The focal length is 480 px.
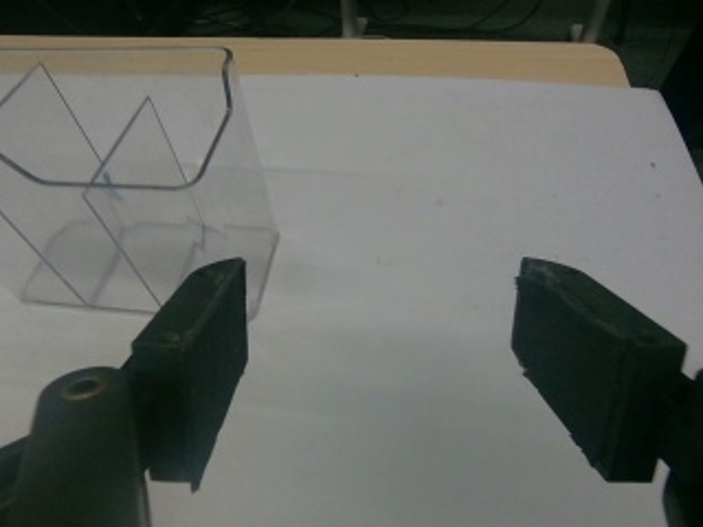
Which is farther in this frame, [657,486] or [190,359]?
[657,486]

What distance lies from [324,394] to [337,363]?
1.5cm

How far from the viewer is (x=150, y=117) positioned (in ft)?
0.667

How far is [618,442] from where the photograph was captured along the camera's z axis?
7.2 cm

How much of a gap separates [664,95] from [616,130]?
103.1 centimetres

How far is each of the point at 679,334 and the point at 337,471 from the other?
0.508 feet

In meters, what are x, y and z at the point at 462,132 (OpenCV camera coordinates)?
(0.068, -0.080, 0.296)

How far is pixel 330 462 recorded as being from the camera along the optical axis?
0.593 feet

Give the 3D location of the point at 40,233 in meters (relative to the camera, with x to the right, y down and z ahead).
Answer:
(-0.126, -0.012, 0.189)

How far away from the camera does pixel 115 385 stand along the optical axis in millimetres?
64

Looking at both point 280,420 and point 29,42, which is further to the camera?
point 29,42

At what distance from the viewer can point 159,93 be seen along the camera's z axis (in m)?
0.195

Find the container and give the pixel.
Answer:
[80, 178]

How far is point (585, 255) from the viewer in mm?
234

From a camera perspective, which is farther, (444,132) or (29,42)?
(29,42)

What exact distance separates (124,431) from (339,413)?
0.144 metres

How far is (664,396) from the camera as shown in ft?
0.228

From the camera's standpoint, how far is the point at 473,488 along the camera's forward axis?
0.173 metres
